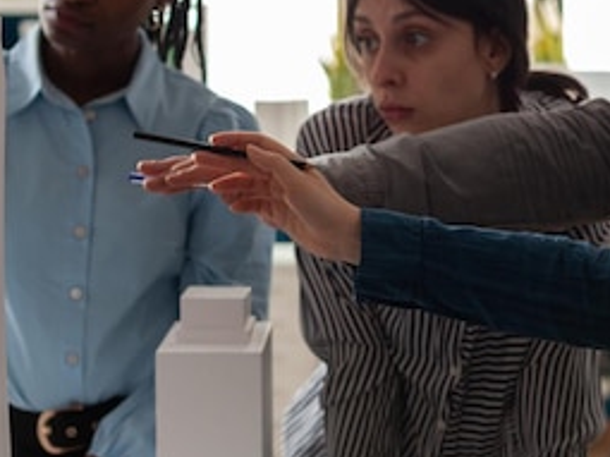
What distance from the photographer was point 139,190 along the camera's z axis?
2.03m

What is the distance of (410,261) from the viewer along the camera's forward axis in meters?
1.41

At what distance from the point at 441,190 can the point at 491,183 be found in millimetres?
51

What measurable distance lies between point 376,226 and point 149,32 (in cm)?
85

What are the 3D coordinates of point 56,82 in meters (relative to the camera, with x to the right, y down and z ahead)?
(-0.27, -0.16, 2.09)

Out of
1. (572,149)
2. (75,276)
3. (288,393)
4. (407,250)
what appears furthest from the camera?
(288,393)

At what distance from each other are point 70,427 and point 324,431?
0.90 feet

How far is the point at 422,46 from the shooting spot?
203 centimetres

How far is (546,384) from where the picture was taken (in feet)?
6.40

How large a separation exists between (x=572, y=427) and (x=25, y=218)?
0.63 m

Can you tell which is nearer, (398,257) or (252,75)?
(398,257)

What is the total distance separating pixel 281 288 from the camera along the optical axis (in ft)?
17.7

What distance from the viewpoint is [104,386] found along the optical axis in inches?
80.3

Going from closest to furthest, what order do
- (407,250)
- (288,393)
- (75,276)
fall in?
1. (407,250)
2. (75,276)
3. (288,393)

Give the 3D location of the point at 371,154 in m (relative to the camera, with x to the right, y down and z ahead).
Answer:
(0.06, -0.07, 1.65)

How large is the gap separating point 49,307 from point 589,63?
14.2 feet

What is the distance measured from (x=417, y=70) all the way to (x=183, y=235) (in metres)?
0.31

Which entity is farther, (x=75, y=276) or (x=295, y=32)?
(x=295, y=32)

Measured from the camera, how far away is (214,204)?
201 cm

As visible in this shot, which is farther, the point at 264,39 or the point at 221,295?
the point at 264,39

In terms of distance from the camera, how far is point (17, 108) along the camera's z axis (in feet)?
6.72

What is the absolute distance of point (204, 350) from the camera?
170cm

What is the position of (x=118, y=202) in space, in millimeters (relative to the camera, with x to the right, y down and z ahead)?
(-202, -29, 2039)
